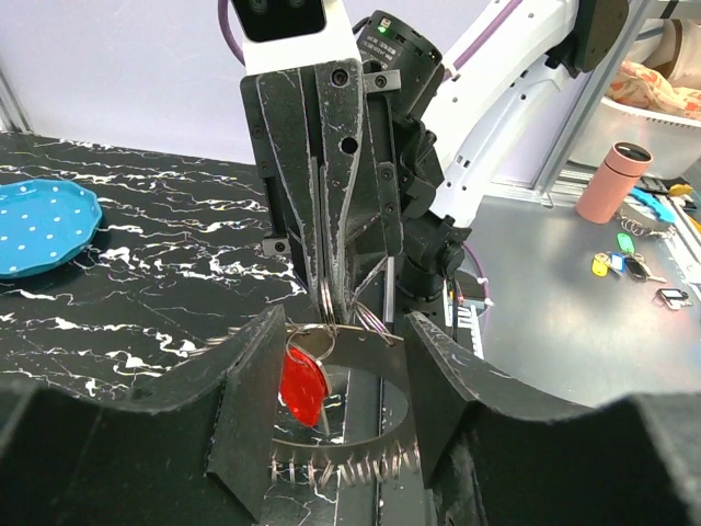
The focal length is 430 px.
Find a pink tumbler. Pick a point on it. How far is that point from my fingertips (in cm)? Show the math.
Where the fingertips would meet: at (346, 322), depth ≈ 14.9 cm
Pink tumbler: at (627, 161), depth ≈ 69.2 cm
Ahead = object depth - fingertip depth = 69.2 - 14.9 = 54.3 cm
Right of the fingertips ≈ 45.2 cm
Down from the fingertips ≈ -19.2 cm
Straight-line distance = sqrt(ahead^2 + right^2 + down^2) = sqrt(54.3^2 + 45.2^2 + (-19.2)^2) = 73.2 cm
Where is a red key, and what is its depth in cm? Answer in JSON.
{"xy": [302, 386], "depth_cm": 15.1}
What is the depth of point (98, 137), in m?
0.81
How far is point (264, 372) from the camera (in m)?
0.12
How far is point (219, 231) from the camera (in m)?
0.66
